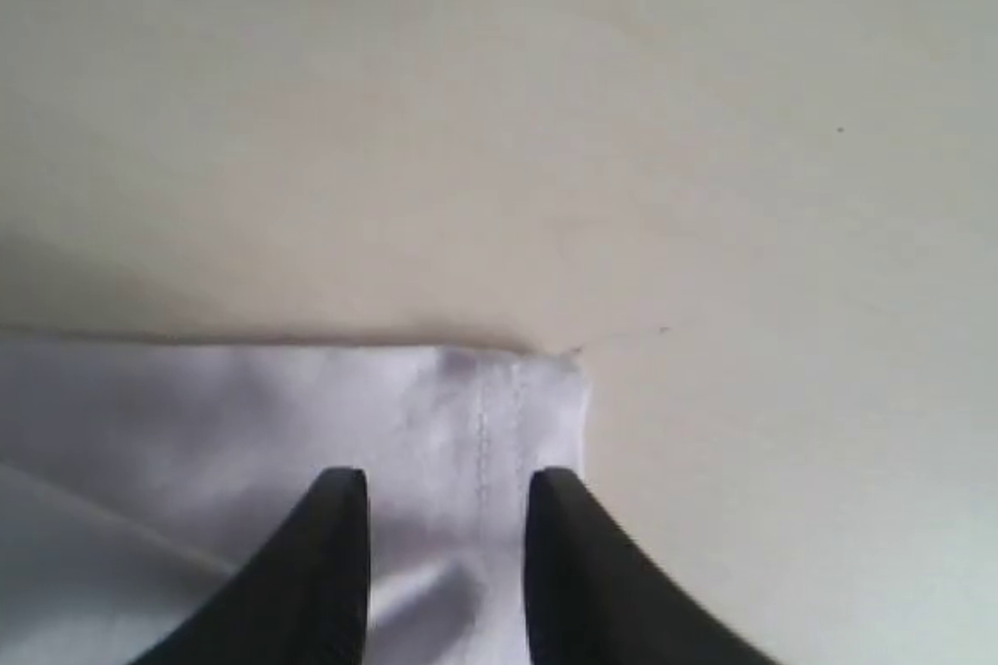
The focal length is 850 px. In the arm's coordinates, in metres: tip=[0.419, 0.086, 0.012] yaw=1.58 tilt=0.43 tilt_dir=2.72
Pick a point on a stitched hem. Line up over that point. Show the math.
Stitched hem: pixel (490, 414)
Going straight down, the gripper lands at: (404, 480)
Offset right in the picture ≈ 0.015 m
Offset up in the picture ≈ 0.012 m
Picture right, in the arm's axes = (cos(yaw), sin(yaw)) = (cos(1.58), sin(1.58)) = (-0.009, 1.000)
Picture up, in the arm's axes = (-sin(yaw), cos(yaw)) = (-1.000, -0.009)
Move = offset right × picture right + offset up × picture up = 0.015 × (-0.009, 1.000) + 0.012 × (-1.000, -0.009) = (-0.012, 0.015) m
New position = tip + move = (0.419, 0.086) + (-0.012, 0.015) = (0.407, 0.101) m
Length of the move = √((-0.012)² + 0.015²) = 0.019 m
Lined up already (within 0.02 m)? 0.019 < 0.02, so yes
